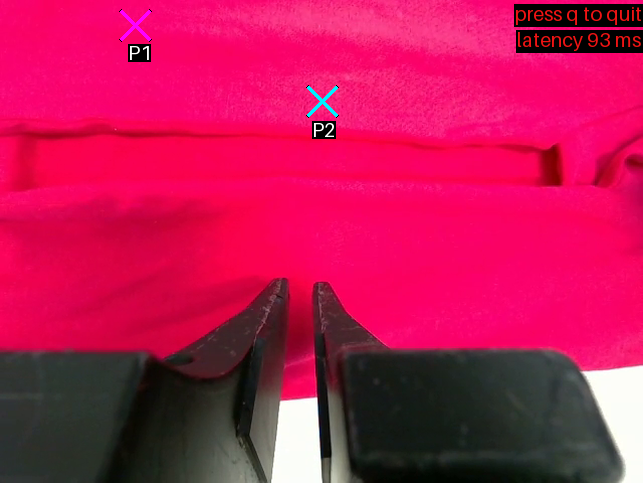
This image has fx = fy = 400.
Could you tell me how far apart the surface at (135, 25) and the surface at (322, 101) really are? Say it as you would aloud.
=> eight centimetres
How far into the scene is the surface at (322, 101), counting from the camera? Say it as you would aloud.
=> seventeen centimetres
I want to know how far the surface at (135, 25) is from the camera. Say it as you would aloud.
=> fifteen centimetres
